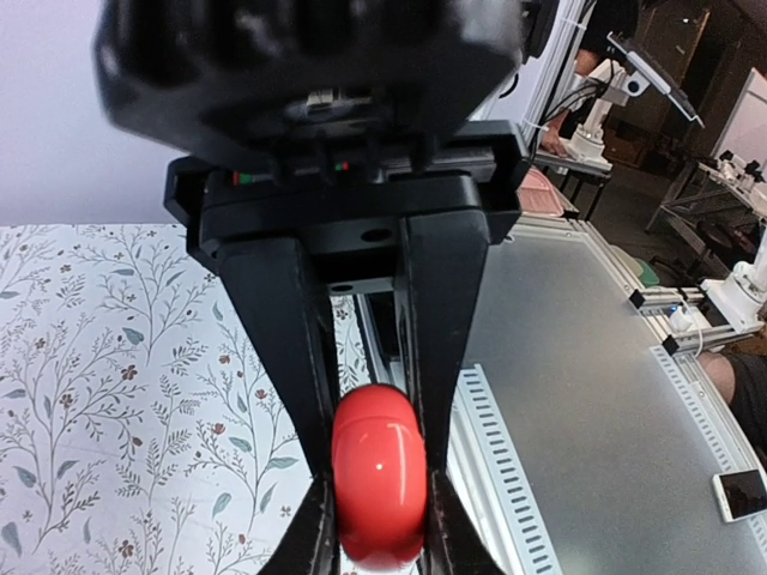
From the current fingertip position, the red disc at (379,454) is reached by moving 0 cm to the left, 2 cm up and 1 cm back.
